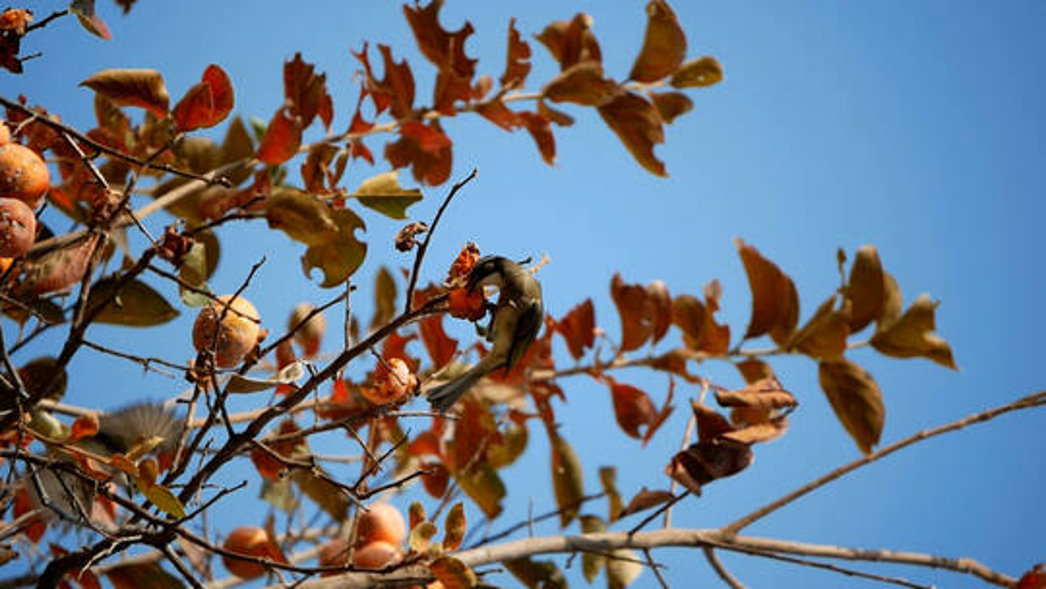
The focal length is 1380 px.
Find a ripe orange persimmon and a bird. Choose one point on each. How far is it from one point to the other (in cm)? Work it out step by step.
Ripe orange persimmon: at (227, 332), depth ~ 102.0 cm
Bird: at (103, 444), depth ~ 103.2 cm
Gap across the image ~ 12.7 cm
Depth gap = 103.2 - 102.0 = 1.2 cm
Straight-line distance = sqrt(gap across the image**2 + depth gap**2) = sqrt(12.7**2 + 1.2**2) = 12.8 cm
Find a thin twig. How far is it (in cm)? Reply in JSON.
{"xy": [429, 239], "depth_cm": 85.1}
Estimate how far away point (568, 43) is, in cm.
137.9
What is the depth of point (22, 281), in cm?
112.3
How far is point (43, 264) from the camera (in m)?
1.088
